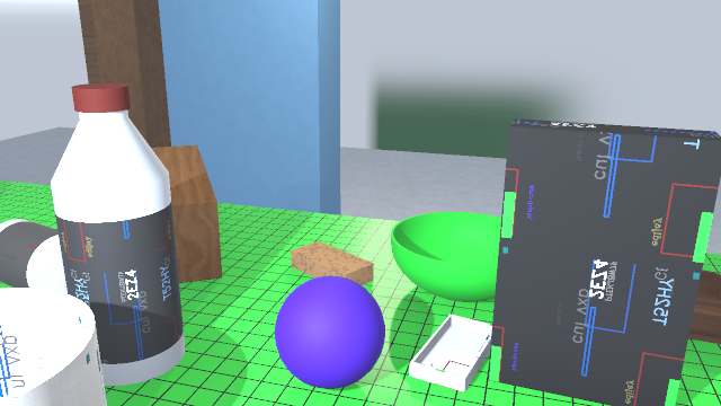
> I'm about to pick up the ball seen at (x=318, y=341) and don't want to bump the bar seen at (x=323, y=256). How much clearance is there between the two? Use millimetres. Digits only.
89
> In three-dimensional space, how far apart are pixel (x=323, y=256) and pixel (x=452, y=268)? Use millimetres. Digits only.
131
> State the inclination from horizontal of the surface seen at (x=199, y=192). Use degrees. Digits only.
0
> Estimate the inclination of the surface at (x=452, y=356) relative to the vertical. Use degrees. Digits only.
90
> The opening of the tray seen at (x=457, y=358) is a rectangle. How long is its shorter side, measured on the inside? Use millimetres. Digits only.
33
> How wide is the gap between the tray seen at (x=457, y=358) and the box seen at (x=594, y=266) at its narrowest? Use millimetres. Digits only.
5
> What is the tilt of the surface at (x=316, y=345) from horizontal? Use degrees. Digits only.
75
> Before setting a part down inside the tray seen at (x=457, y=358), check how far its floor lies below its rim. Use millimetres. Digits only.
8
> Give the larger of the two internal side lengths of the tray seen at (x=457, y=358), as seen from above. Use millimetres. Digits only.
69
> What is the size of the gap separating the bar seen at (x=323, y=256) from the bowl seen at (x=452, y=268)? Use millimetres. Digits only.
20
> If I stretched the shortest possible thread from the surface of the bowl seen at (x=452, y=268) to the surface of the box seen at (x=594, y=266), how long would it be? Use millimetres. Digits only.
46
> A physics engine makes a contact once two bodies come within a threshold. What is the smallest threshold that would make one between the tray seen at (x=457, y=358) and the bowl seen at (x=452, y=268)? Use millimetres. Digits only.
17
